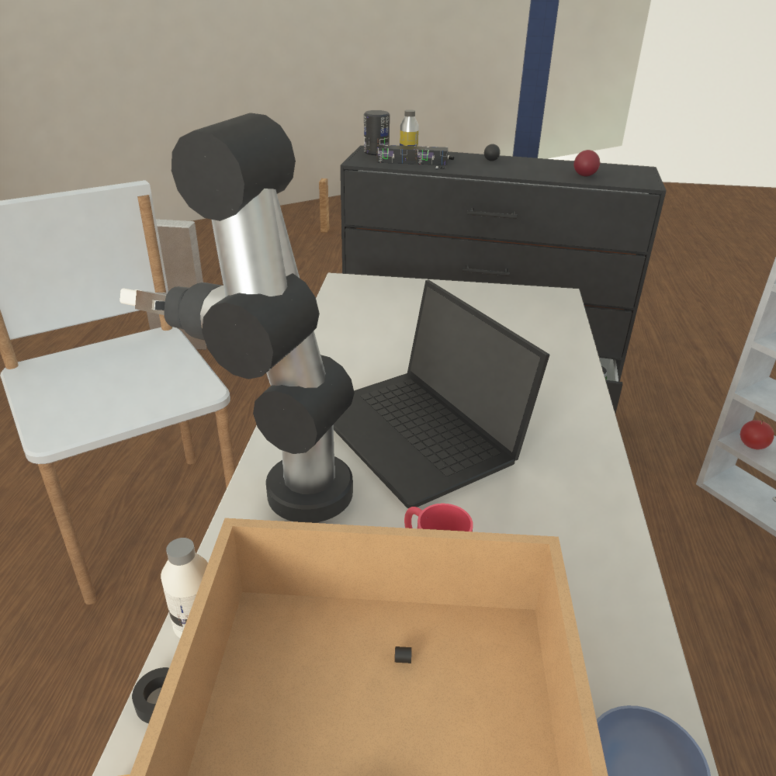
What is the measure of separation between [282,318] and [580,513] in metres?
0.537

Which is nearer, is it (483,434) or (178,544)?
(178,544)

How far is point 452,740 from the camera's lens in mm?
714

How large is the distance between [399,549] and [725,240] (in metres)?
3.618

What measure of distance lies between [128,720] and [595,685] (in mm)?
518

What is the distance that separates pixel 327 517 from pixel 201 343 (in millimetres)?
1795

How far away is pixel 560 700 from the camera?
69.9 centimetres

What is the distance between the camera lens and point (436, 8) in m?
4.055

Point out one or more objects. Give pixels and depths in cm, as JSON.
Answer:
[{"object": "laptop", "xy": [447, 403], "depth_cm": 121.9}]

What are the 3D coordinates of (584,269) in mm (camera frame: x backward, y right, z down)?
(-1853, 538, -323)

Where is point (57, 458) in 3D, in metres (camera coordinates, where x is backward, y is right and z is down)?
(-1.390, -0.677, 0.144)

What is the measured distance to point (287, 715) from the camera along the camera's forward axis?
734mm

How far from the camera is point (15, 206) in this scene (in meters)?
1.487

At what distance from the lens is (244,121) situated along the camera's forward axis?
77.3cm

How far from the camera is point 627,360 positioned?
8.635 ft

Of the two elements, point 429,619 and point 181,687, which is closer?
point 181,687

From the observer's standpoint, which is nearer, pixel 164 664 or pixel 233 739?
pixel 233 739

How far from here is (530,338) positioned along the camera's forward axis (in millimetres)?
1457
